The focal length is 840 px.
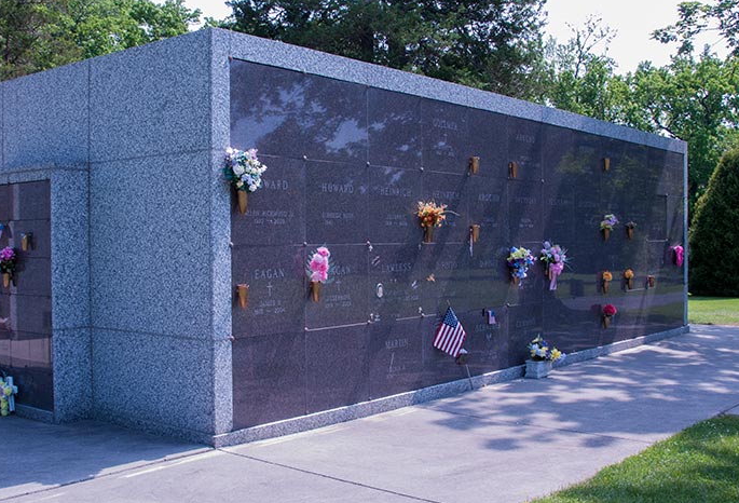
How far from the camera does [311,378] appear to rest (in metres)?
7.98

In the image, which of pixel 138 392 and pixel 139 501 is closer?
pixel 139 501

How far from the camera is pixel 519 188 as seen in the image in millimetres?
11238

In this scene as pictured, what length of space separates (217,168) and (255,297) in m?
1.20

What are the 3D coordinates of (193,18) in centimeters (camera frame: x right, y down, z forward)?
(-1001, -1323, 4705)

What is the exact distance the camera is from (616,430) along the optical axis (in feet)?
26.1

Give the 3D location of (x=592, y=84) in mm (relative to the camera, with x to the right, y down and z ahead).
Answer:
(11577, -8674, 44213)

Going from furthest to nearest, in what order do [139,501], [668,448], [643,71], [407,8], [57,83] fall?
[643,71]
[407,8]
[57,83]
[668,448]
[139,501]

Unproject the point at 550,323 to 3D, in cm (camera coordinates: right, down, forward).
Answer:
(252, 100, 1186)

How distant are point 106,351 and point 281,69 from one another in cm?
322

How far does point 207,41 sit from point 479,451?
4.20 meters

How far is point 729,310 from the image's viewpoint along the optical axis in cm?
2233

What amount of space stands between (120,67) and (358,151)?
2.50m

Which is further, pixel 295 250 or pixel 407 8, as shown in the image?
pixel 407 8

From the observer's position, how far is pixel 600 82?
44362mm

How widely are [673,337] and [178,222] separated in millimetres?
11206

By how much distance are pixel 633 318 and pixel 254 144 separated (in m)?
8.99

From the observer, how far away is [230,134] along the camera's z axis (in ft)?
23.8

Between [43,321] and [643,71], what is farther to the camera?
[643,71]

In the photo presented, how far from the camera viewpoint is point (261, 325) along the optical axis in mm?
7489

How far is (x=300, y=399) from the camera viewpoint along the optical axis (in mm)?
7907

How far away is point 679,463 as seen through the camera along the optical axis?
6.55 m

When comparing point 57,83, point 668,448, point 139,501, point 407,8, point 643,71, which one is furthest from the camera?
point 643,71
